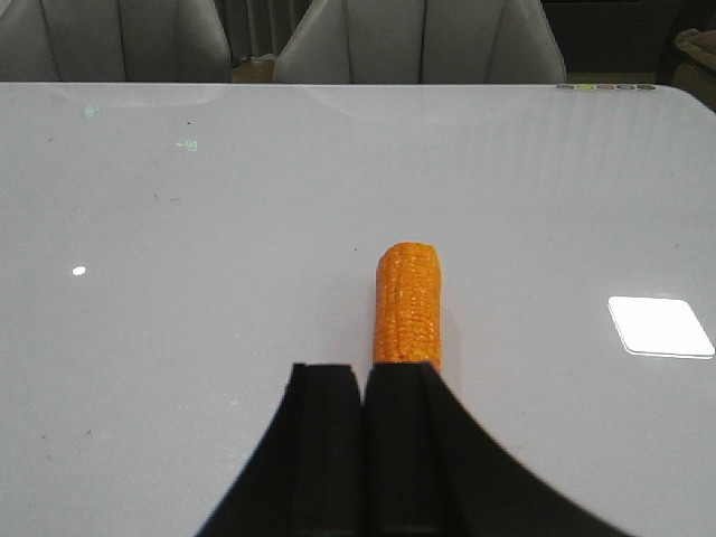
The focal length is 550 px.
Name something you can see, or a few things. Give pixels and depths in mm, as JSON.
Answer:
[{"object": "corn", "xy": [408, 302], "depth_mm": 328}]

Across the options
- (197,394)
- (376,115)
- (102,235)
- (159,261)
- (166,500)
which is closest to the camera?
(166,500)

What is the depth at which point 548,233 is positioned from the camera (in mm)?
467

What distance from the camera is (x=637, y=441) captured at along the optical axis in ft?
0.952

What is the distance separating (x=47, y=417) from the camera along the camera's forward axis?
1.022ft

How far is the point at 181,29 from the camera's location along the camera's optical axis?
107.6 centimetres

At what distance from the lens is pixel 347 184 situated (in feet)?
1.828

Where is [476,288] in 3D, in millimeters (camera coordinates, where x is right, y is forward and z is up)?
(89, 404, -24)

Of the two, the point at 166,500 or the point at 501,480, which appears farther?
the point at 166,500

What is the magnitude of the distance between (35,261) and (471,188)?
38.9 centimetres

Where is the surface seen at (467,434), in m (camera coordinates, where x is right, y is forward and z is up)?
(0.018, 0.089, -0.029)

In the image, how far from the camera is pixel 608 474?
0.899 ft

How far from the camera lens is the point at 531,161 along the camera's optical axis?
59.2 cm

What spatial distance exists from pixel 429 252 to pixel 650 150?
38.3 centimetres

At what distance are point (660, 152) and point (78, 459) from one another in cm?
61.0

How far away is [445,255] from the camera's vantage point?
0.441 metres

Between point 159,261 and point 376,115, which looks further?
point 376,115
